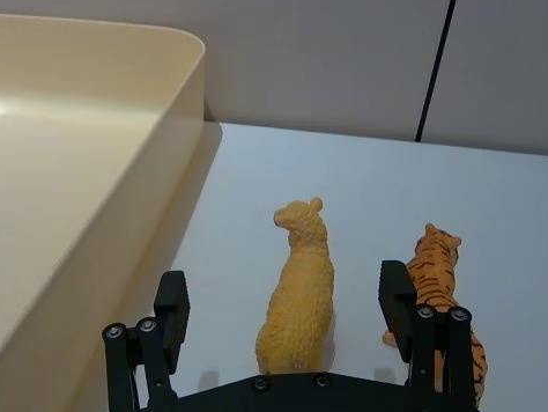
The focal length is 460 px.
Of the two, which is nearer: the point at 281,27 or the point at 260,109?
the point at 281,27

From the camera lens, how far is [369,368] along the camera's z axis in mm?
236

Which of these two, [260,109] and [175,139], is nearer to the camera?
[175,139]

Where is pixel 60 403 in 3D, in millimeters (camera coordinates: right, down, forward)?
(-93, 86, 202)

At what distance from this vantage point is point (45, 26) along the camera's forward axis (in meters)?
0.375

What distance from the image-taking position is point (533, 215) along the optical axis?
340mm

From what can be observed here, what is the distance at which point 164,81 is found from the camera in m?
0.387

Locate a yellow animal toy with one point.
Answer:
(303,276)

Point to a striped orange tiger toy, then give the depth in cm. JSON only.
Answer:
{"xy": [434, 264], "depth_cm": 21.6}

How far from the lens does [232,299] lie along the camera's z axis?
10.44 inches

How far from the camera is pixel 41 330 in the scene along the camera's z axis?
17.0cm

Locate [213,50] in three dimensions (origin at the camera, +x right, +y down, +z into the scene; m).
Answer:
(-0.052, -0.133, 0.383)

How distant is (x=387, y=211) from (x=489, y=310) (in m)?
0.097

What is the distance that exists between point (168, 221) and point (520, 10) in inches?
12.02

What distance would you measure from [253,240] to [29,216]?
0.157m

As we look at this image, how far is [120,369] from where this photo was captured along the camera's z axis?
0.143 m

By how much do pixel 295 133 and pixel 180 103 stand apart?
0.139m

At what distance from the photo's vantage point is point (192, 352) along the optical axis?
0.238 metres

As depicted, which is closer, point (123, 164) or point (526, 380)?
point (526, 380)
